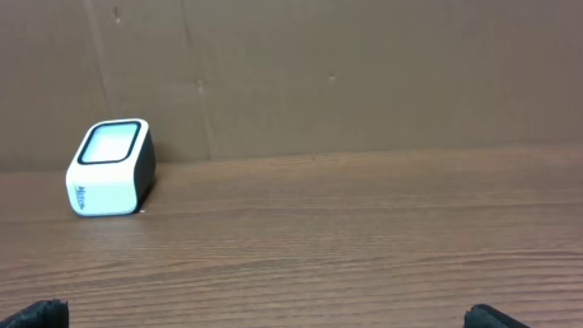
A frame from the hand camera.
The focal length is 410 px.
Which is farther out, the brown wall @ (x=372, y=47) or the spot at pixel (x=247, y=220)? -> the brown wall @ (x=372, y=47)
Which object, the scanner @ (x=110, y=168) or the spot at pixel (x=229, y=107), has more distance to the camera? -> the spot at pixel (x=229, y=107)
What's the distance to the spot at pixel (x=112, y=188) from the camera position? A rough figure will do. -> 493 millimetres
How far does the spot at pixel (x=295, y=309) lie from the point of view of this shot? A rough figure will do. -> 347 millimetres
What depth does the camera see the spot at pixel (x=559, y=9) at? A rough figure will do. -> 543 millimetres
From the camera's point of view, is the spot at pixel (x=42, y=123) or the spot at pixel (x=68, y=285) farther away? -> the spot at pixel (x=42, y=123)
